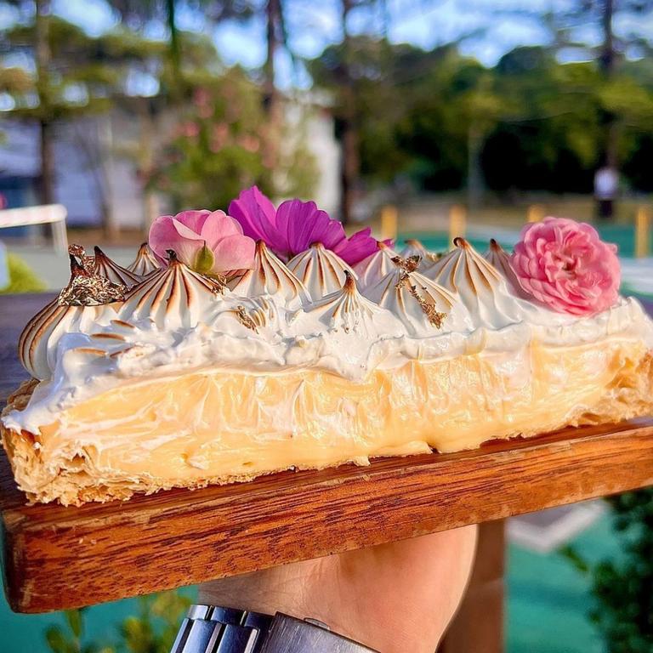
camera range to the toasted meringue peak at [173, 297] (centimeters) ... 31.3
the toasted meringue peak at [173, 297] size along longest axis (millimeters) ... 30
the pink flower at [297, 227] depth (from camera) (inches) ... 14.9
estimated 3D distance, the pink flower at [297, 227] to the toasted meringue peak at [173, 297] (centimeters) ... 7.8
